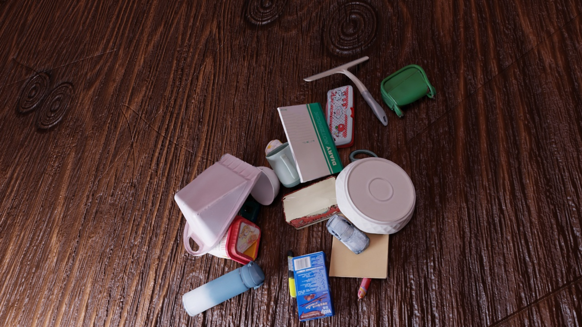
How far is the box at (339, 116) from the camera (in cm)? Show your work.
Opposite edges: (340, 86), (340, 147)
Physical size parallel to the image plane: about 17.9 cm
Size in the image = 147 - 86 = 61 px
Focal length: about 420 px
Distance from the camera = focal length * physical size / size in the image = 420 * 17.9 / 61 = 123.2 cm
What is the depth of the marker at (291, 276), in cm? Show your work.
Opposite edges: (289, 250), (293, 297)
Physical size parallel to the image plane: about 12.3 cm
Size in the image = sqrt((293 - 289)^2 + (297 - 250)^2) = 47 px
Distance from the camera = focal length * physical size / size in the image = 420 * 12.3 / 47 = 109.9 cm
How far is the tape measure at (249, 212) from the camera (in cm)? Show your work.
Opposite edges: (256, 201), (246, 219)
Physical size parallel to the image plane: about 5.8 cm
Size in the image = sqrt((256 - 246)^2 + (219 - 201)^2) = 21 px
Distance from the camera = focal length * physical size / size in the image = 420 * 5.8 / 21 = 116.0 cm
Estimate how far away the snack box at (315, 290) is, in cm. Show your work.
Opposite edges: (306, 254), (316, 319)
Physical size parallel to the image plane: about 16.3 cm
Size in the image = sqrt((316 - 306)^2 + (319 - 254)^2) = 66 px
Distance from the camera = focal length * physical size / size in the image = 420 * 16.3 / 66 = 103.7 cm
